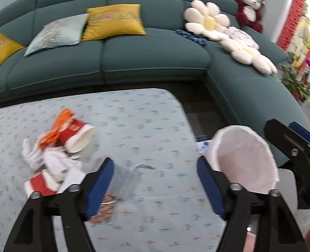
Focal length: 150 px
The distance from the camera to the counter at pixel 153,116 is 41.9 cm.
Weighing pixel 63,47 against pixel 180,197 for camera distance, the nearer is pixel 180,197.
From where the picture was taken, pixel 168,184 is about 30.8 cm away.
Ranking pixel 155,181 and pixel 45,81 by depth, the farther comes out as pixel 45,81.
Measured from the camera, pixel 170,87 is 119.0 cm away.
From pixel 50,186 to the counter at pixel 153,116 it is 32.4 cm.
